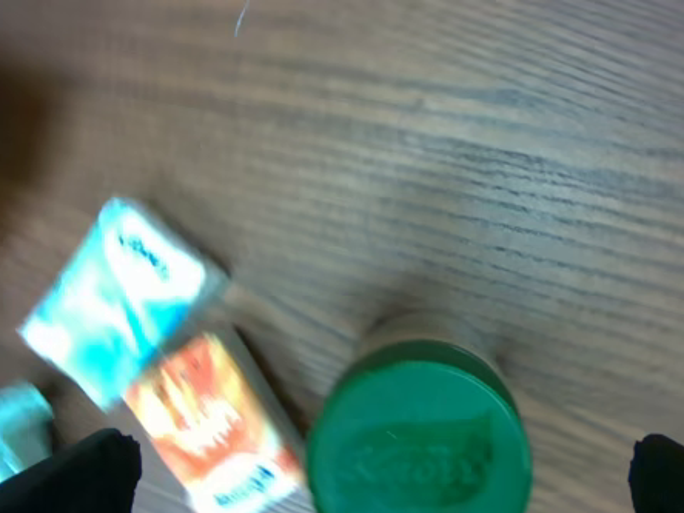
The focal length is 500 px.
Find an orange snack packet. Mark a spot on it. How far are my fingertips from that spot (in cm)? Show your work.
Where the fingertips would meet: pixel (392, 458), depth ~ 9.5 cm
Orange snack packet: pixel (197, 401), depth ~ 21.0 cm
Ahead = object depth - fingertip depth = 21.0 - 9.5 = 11.5 cm
Right of the fingertips ~ -8.2 cm
Down from the fingertips ~ 1.8 cm
Straight-line distance = sqrt(ahead**2 + right**2 + down**2) = sqrt(11.5**2 + (-8.2)**2 + 1.8**2) = 14.2 cm
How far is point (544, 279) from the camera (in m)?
0.22
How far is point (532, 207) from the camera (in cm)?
21.7
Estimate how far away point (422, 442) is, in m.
0.13
